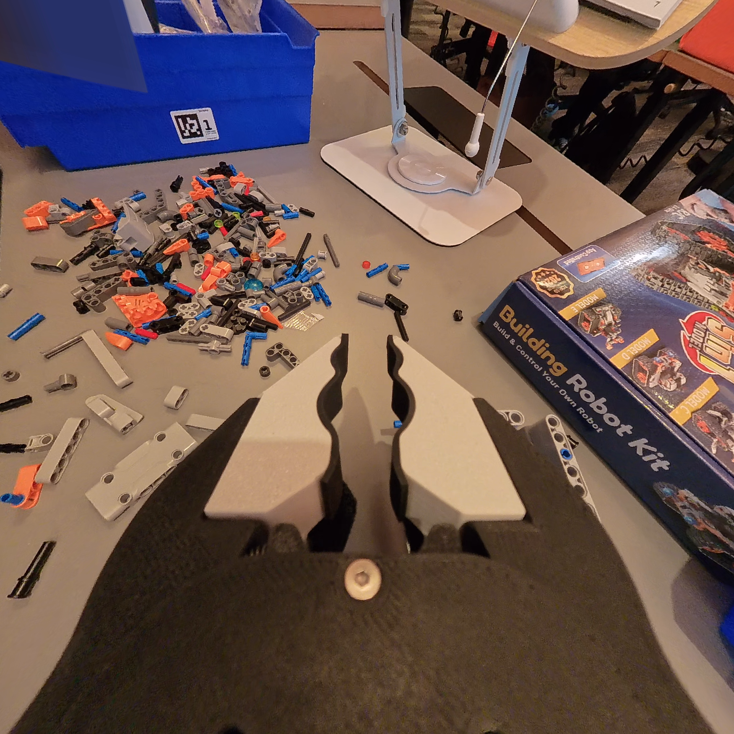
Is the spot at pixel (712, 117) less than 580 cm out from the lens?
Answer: yes
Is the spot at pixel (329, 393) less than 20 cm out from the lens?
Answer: yes
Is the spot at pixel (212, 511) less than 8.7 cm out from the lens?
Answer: yes
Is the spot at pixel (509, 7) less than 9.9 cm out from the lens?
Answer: no
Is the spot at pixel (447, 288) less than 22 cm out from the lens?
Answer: no
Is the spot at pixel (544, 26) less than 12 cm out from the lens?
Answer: no
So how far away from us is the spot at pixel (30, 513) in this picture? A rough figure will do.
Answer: 17 cm
